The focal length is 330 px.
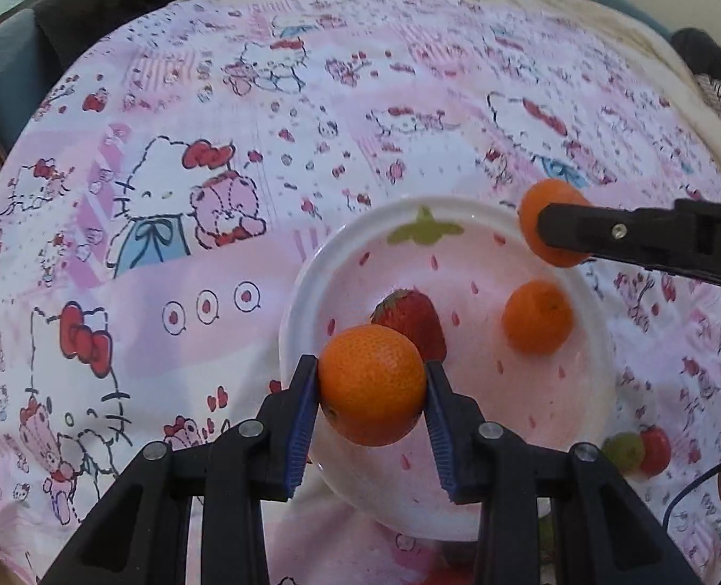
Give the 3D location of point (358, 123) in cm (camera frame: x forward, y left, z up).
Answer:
(24.3, 0.2, 13.7)

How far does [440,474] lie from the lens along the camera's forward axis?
77mm

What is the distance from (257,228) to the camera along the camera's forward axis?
7.02 inches

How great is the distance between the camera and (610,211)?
9.0cm

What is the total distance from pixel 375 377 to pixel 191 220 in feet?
0.47

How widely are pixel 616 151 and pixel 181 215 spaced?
42.2 centimetres

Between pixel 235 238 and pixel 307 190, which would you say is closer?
pixel 235 238

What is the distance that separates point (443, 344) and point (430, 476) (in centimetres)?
7.1

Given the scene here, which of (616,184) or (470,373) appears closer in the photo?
(470,373)

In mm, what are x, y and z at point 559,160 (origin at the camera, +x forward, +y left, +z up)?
(242, -180, 119)

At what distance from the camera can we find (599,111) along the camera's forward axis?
30.3 cm

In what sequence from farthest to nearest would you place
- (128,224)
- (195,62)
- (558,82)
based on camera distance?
(558,82) > (195,62) > (128,224)

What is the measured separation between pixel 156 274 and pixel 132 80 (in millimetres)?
247

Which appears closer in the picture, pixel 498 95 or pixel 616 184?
pixel 616 184

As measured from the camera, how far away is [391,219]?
19.3 centimetres

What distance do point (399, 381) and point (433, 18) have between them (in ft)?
1.76

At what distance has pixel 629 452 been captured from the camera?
0.13 m

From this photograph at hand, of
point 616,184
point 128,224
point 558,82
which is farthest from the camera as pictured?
point 558,82

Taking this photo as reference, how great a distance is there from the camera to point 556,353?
0.599ft

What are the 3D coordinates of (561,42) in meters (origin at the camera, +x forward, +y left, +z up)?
(0.432, -0.412, 0.514)

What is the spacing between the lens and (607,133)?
0.28m

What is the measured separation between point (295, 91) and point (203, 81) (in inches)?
3.92

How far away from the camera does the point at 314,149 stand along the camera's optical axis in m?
0.22
